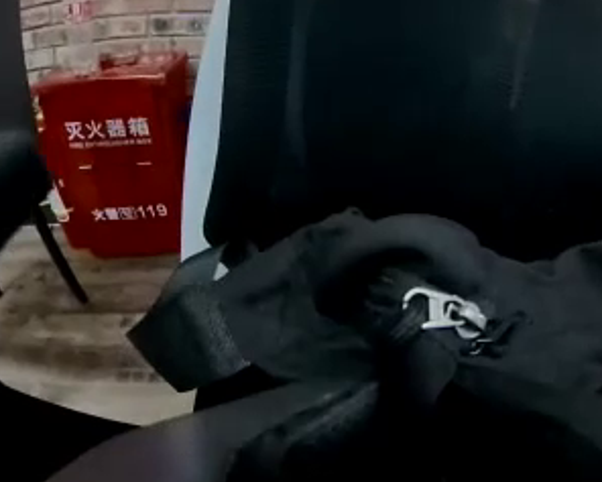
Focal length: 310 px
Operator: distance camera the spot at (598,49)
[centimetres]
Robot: Maybe 15.6 cm.
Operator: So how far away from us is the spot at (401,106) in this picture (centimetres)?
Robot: It's about 21.7 cm away.
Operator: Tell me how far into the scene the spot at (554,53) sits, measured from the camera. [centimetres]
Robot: It's 17.0 cm away.
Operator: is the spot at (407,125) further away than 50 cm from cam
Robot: No.
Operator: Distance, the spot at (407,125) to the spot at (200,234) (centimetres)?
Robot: 23.8 cm
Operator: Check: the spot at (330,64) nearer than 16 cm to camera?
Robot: No.
